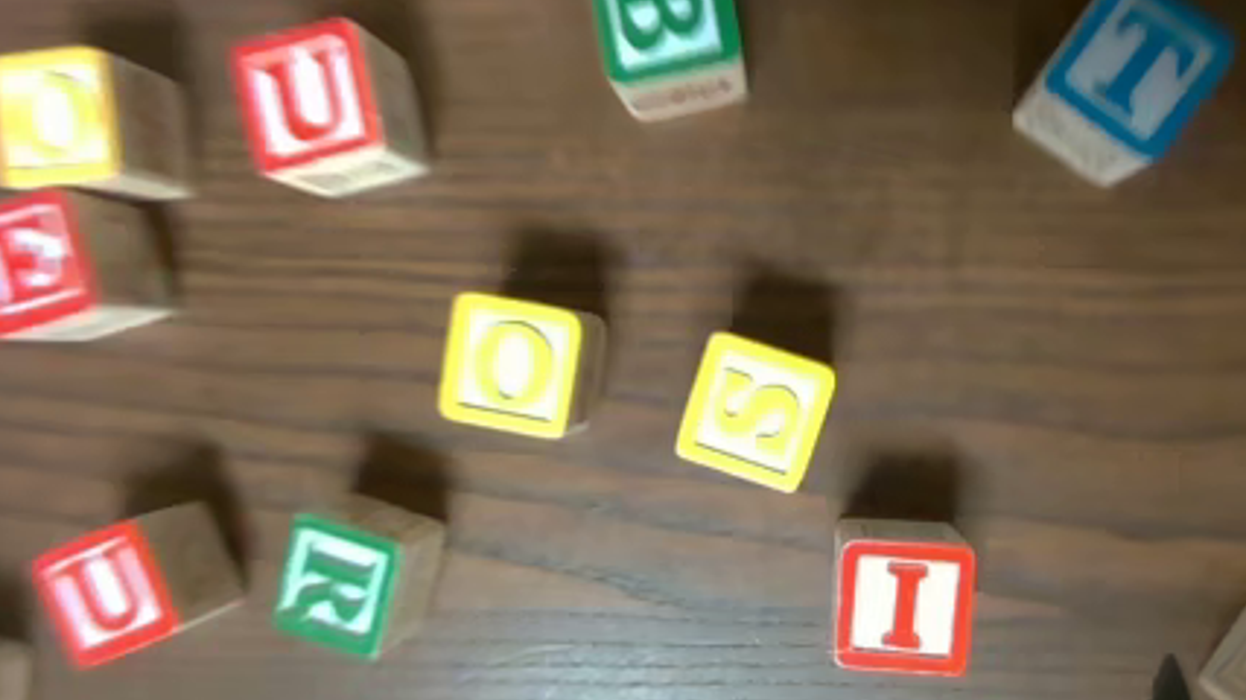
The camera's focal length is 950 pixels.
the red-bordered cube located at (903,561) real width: 0.031 m
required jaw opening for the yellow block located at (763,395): 0.030 m
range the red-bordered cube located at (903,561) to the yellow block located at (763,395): 0.050 m
